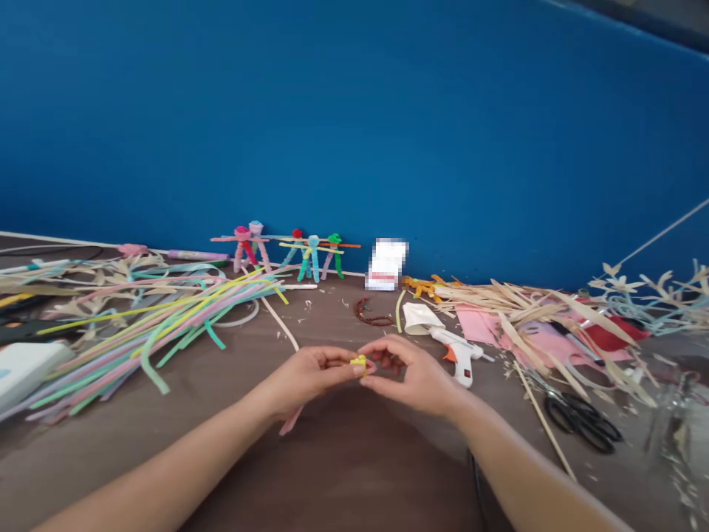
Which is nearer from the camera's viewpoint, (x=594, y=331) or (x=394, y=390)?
(x=394, y=390)

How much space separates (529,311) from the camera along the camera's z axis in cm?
51.2

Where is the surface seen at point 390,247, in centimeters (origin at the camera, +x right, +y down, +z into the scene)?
(7.8, -5.3, 50.2)

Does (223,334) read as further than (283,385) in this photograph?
Yes

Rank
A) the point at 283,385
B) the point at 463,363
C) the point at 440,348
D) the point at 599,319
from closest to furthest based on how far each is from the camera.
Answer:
the point at 283,385
the point at 463,363
the point at 440,348
the point at 599,319

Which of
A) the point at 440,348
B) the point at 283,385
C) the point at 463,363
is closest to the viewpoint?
the point at 283,385

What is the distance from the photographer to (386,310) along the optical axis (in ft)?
1.59

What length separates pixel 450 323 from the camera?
18.94 inches

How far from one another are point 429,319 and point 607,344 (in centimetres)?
43.1

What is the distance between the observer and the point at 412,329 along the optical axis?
1.433 ft

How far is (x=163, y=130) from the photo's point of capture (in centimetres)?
147.0

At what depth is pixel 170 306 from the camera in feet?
1.24

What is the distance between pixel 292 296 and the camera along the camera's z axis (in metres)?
0.48

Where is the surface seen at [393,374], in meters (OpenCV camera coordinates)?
(0.050, 0.181, 0.300)

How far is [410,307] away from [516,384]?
235 mm

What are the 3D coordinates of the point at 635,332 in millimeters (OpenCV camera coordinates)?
(542, 172, 422)

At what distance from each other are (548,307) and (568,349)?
0.12 m

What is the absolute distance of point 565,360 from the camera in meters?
0.43

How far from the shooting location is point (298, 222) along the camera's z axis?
1.53m

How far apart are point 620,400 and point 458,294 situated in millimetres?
345

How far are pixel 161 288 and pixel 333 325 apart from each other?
305mm

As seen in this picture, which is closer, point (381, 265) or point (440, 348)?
point (440, 348)

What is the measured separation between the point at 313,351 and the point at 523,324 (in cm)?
46.4
